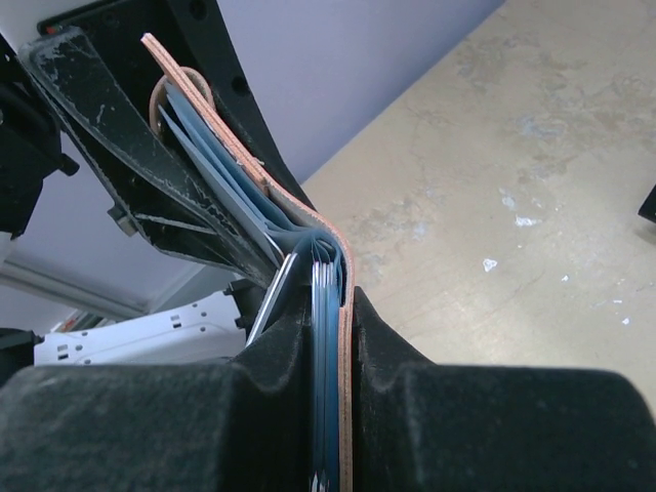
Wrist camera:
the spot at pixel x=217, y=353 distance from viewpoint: 44.8 centimeters
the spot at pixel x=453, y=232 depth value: 54.5 centimeters
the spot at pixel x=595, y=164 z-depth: 49.4 centimeters
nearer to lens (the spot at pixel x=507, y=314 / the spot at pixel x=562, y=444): the spot at pixel x=562, y=444
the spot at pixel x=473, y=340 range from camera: 47.5 centimeters
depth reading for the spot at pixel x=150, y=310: 76.5 centimeters
